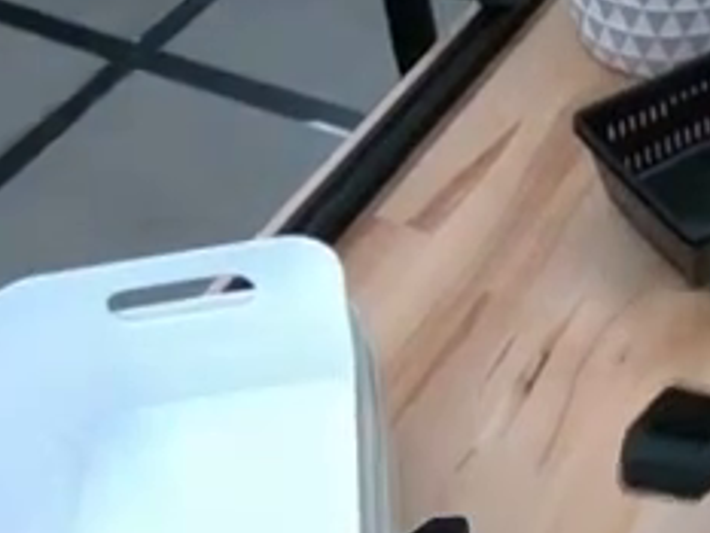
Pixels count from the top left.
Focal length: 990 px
Going straight from the surface at (291, 44) to the surface at (348, 111) covers 0.9 feet.
From the camera's viewpoint, the closer of the surface at (147, 239) and the surface at (291, 44) is the surface at (147, 239).
The range from the camera to the surface at (327, 379) is 1.4 feet.
The camera is separated from the surface at (318, 455) by 1.4 feet.
Ranking the surface at (348, 111) and the surface at (562, 275) by depth, the farther comes out as the surface at (348, 111).
The camera is separated from the surface at (348, 77) by 7.2 feet.
In the real scene, the surface at (318, 455) and the surface at (327, 379) are separated by 0.1 feet, point to point.
